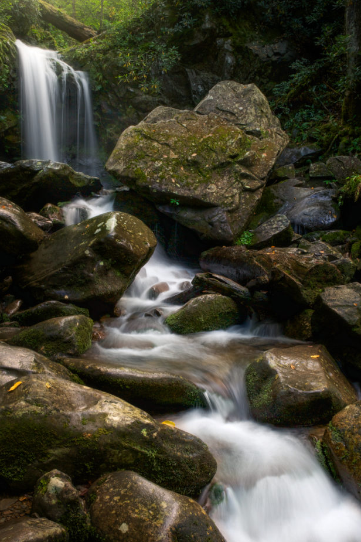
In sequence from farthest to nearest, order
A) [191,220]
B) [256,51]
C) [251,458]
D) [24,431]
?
[256,51] > [191,220] > [251,458] > [24,431]

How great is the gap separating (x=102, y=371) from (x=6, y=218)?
3093mm

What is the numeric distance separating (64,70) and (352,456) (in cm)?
1386

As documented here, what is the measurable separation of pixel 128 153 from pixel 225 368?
5.50m

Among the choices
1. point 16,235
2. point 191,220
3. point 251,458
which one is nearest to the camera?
point 251,458

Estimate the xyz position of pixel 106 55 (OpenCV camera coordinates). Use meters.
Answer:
(-2.56, -7.41, 12.84)

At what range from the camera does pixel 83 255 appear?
5437mm

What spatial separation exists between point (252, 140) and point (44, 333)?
6.85 m

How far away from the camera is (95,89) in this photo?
42.1ft

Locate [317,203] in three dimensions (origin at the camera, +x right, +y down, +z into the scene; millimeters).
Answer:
(3122, -1520, 8084)

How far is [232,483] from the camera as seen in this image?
2.89 metres

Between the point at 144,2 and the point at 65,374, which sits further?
the point at 144,2

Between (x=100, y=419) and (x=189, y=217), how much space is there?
565 cm

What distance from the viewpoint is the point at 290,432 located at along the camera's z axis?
3.45 m

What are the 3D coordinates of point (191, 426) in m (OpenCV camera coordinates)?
(0.11, 1.60, 3.48)

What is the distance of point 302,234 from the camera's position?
7942mm

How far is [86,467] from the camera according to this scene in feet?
7.93

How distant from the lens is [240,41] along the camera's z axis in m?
12.0

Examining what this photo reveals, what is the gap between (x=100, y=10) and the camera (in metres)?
19.7

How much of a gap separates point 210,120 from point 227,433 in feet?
25.0

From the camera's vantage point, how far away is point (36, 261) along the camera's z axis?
585cm

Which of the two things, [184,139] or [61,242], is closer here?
[61,242]

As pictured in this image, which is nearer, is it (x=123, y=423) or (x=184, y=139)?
(x=123, y=423)
